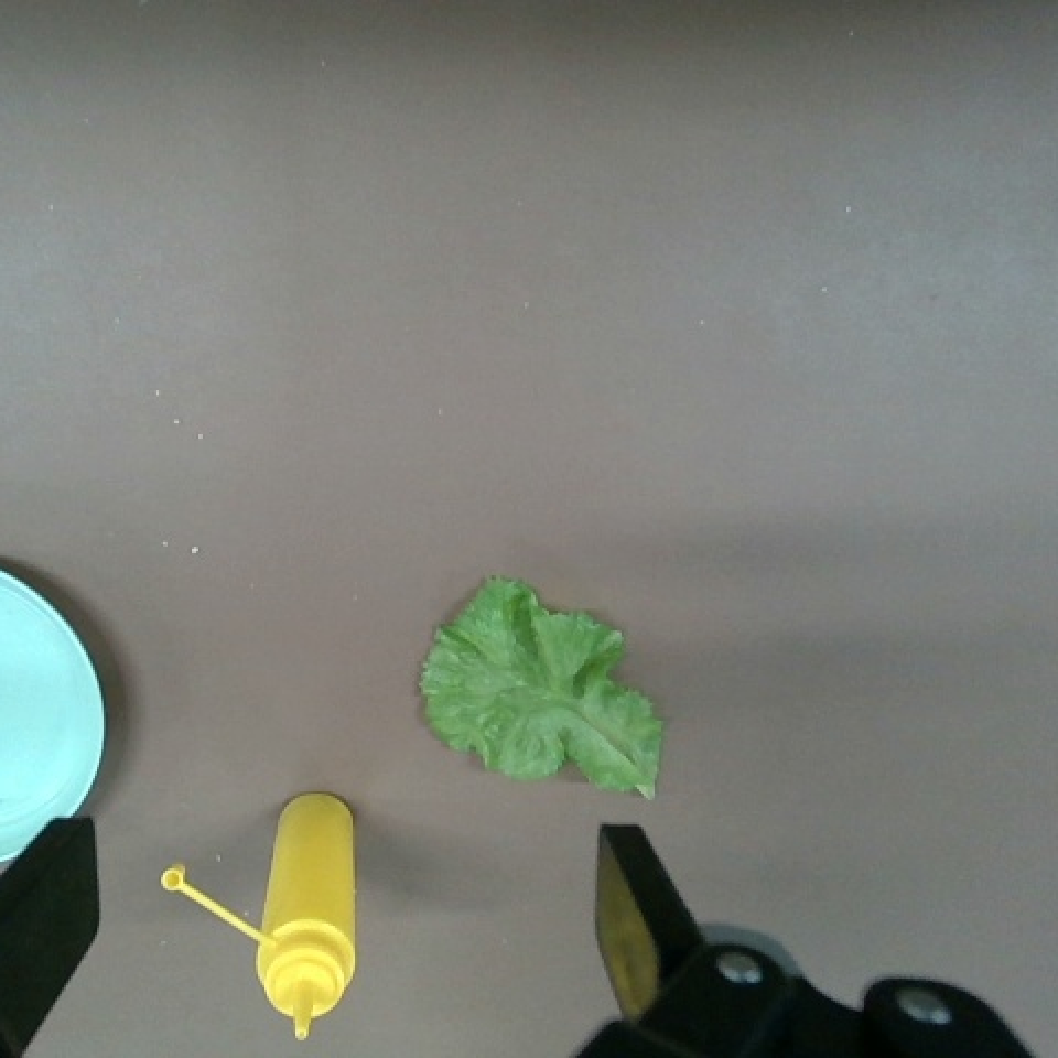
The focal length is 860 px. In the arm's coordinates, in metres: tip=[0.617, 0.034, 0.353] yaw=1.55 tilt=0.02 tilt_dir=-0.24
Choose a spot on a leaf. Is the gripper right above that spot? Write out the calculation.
Leaf: pixel (521, 693)
Where the gripper would land: (389, 553)
Error right in the picture ≈ 0.079 m
Error up in the picture ≈ -0.086 m
Picture right, in the arm's axes = (cos(yaw), sin(yaw)) = (cos(1.55), sin(1.55)) = (0.021, 1.000)
Picture up, in the arm's axes = (-sin(yaw), cos(yaw)) = (-1.000, 0.021)
Move = error right · picture right + error up · picture up = 0.079 · (0.021, 1.000) + (-0.086) · (-1.000, 0.021) = (0.088, 0.077) m
Goal = tip + move = (0.617, 0.034) + (0.088, 0.077) = (0.705, 0.111) m
Distance to move = √(0.088² + 0.077²) = 0.117 m
Lined up (within 0.02 m)? 0.117 ≥ 0.02, so no
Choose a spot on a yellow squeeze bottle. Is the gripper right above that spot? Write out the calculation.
Yellow squeeze bottle: pixel (305, 937)
Where the gripper would land: (389, 553)
Error right in the picture ≈ -0.041 m
Error up in the picture ≈ -0.164 m
Picture right, in the arm's axes = (cos(yaw), sin(yaw)) = (cos(1.55), sin(1.55)) = (0.021, 1.000)
Picture up, in the arm's axes = (-sin(yaw), cos(yaw)) = (-1.000, 0.021)
Move = error right · picture right + error up · picture up = -0.041 · (0.021, 1.000) + (-0.164) · (-1.000, 0.021) = (0.163, -0.044) m
Goal = tip + move = (0.617, 0.034) + (0.163, -0.044) = (0.780, -0.010) m
Distance to move = √(0.163² + (-0.044)²) = 0.169 m
Lined up (within 0.02 m)? 0.169 ≥ 0.02, so no
